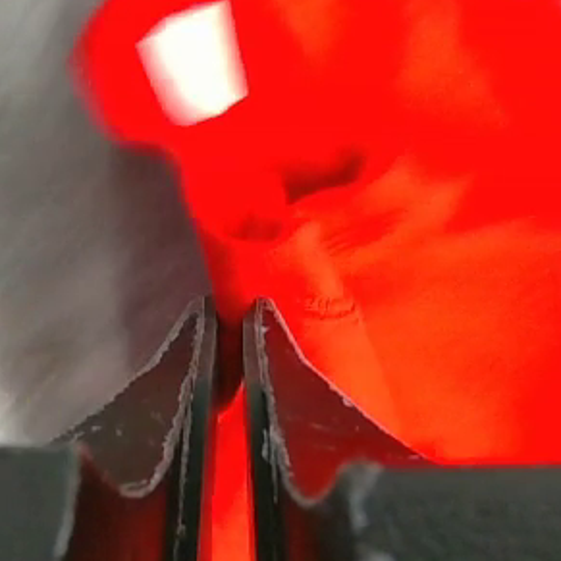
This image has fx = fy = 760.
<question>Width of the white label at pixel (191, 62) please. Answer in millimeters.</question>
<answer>approx. 29 mm</answer>
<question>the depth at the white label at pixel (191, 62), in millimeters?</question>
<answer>approx. 228 mm</answer>
